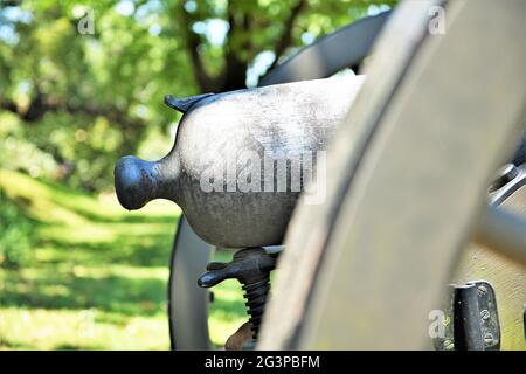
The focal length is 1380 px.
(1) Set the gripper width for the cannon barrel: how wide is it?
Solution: Approx. 0.28 m.
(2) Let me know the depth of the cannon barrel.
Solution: Approx. 2.33 m.
